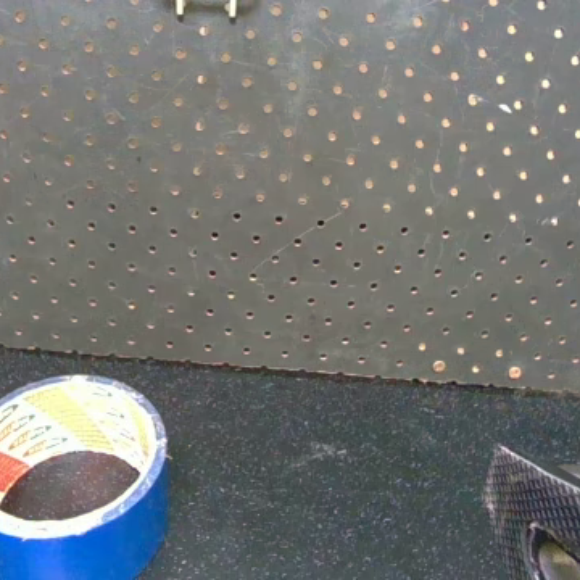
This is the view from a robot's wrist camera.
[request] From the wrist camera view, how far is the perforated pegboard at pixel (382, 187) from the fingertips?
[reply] roughly 247 mm
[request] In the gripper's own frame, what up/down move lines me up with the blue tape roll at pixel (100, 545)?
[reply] down: 110 mm
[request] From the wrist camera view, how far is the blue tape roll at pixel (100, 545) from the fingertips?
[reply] roughly 138 mm
